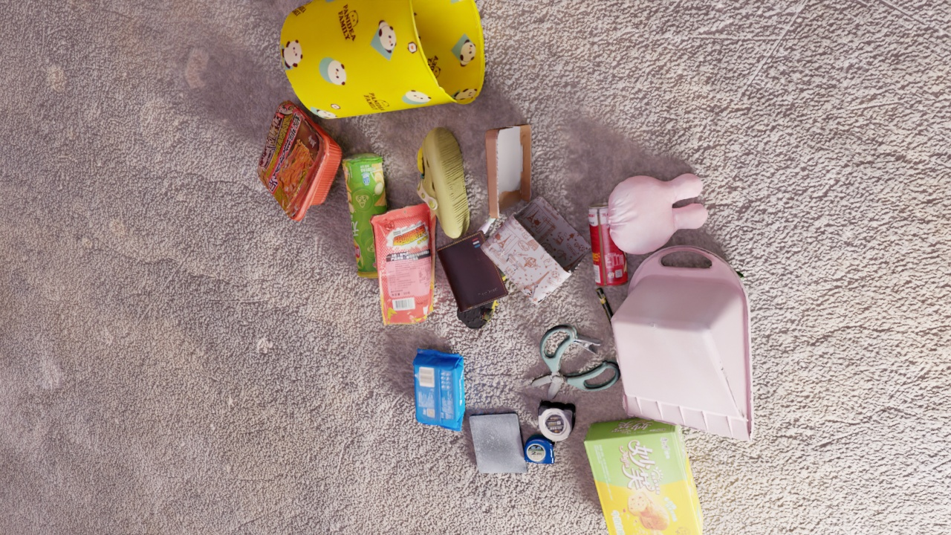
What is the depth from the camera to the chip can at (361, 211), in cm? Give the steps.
Edge pixels: (360, 154), (376, 277)
Actual size across the line of sight ≈ 22.3 cm
Size in pixels = √((376 − 360)² + (277 − 154)²) = 124 px
Focal length ≈ 680 px
Distance = focal length × actual size / size in pixels = 680 × 22.3 / 124 = 122.3 cm
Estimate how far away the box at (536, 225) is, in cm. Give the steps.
Edge pixels: (486, 132), (561, 285)
Actual size across the line of sight ≈ 26.8 cm
Size in pixels = √((561 − 486)² + (285 − 132)²) = 170 px
Distance = focal length × actual size / size in pixels = 680 × 26.8 / 170 = 107.2 cm
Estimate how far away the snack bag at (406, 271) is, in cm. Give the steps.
Edge pixels: (401, 208), (415, 323)
Actual size across the line of sight ≈ 20.5 cm
Size in pixels = √((415 − 401)² + (323 − 208)²) = 116 px
Distance = focal length × actual size / size in pixels = 680 × 20.5 / 116 = 120.2 cm
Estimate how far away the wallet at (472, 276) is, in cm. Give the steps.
Edge pixels: (458, 239), (484, 304)
Actual size across the line of sight ≈ 12.0 cm
Size in pixels = √((484 − 458)² + (304 − 239)²) = 70 px
Distance = focal length × actual size / size in pixels = 680 × 12.0 / 70 = 116.6 cm
